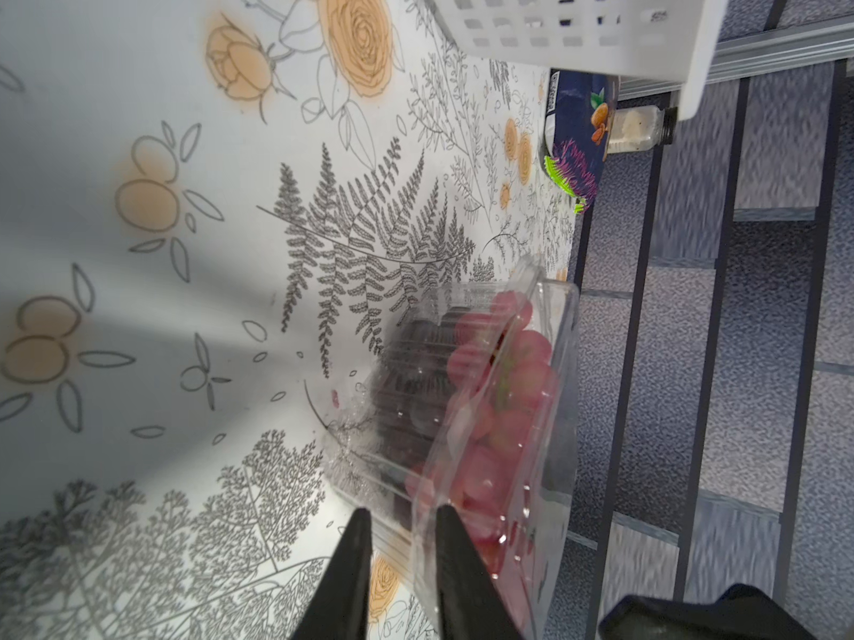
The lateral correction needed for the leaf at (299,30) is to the left.
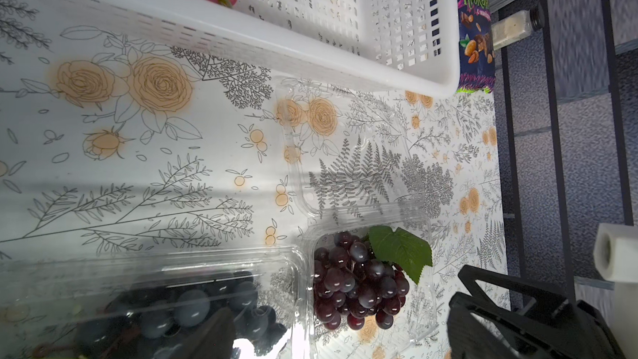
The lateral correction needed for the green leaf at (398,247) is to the right.
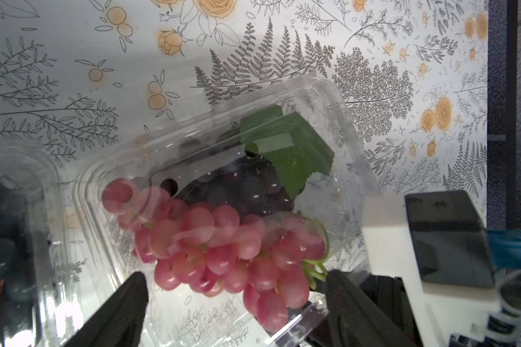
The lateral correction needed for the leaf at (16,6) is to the left.
